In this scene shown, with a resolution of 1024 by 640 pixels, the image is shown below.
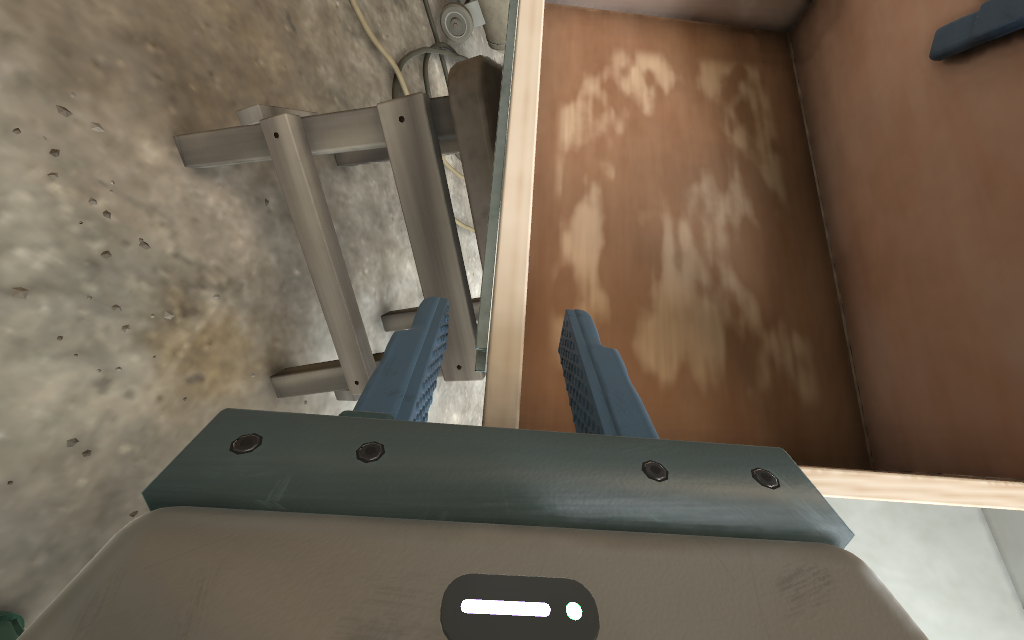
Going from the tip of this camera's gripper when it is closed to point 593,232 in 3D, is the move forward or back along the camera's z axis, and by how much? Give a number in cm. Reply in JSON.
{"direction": "forward", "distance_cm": 19.9}

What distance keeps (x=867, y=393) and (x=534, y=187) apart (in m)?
0.34

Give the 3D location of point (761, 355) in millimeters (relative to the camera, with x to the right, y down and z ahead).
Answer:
(215, 31, 339)

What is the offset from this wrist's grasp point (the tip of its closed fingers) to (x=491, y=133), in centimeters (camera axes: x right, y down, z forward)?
(-1.6, -17.1, 19.2)

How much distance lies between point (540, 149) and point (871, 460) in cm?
39.0

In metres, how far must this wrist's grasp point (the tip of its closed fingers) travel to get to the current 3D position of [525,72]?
0.11

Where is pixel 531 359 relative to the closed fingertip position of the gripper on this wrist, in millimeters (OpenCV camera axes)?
(19, 31, 160)

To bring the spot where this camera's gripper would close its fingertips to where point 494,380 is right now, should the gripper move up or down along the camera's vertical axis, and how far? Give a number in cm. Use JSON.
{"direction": "down", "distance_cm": 1.8}

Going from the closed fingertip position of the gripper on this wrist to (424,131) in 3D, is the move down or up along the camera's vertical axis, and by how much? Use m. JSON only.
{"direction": "up", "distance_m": 0.179}

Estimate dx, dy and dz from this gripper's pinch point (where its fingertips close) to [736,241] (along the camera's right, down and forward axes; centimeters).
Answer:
(21.4, -7.6, 20.7)

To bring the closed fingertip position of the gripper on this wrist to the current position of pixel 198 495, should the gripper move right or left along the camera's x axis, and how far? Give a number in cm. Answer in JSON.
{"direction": "left", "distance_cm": 4.3}

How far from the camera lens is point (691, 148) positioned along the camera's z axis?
40.0 cm

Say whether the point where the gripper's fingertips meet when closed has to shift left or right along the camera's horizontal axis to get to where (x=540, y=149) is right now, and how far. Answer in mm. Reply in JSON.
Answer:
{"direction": "right", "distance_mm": 31}

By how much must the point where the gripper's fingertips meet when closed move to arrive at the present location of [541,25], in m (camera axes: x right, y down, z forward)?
(0.016, -0.137, 0.017)

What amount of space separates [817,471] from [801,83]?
484 mm

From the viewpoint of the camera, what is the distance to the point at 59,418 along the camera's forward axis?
0.36 m

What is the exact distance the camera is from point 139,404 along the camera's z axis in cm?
42.1

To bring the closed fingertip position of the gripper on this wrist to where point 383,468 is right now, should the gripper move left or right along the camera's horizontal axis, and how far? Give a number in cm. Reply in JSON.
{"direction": "left", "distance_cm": 1.9}

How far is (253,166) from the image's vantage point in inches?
21.74

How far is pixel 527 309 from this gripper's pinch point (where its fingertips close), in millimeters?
174
